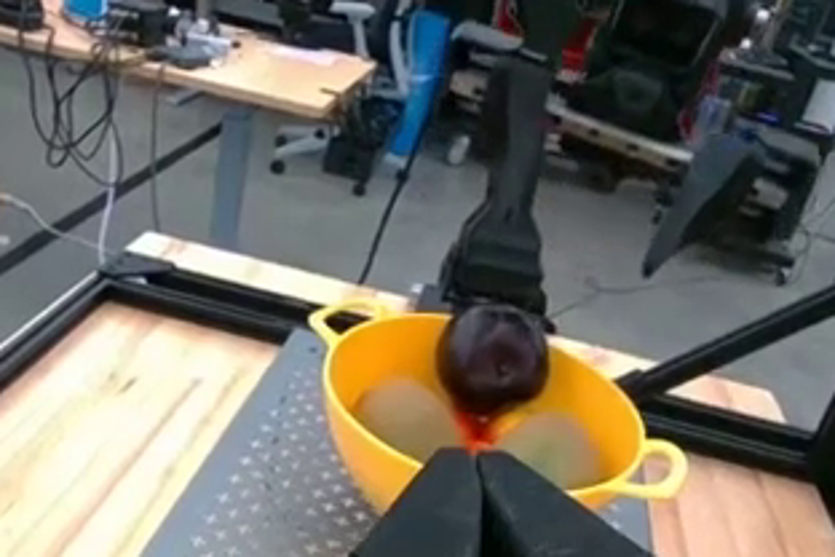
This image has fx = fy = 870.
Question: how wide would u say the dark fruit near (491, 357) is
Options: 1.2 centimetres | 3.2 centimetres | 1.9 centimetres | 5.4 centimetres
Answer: 5.4 centimetres

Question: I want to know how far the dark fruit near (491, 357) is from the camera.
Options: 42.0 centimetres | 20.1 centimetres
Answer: 42.0 centimetres

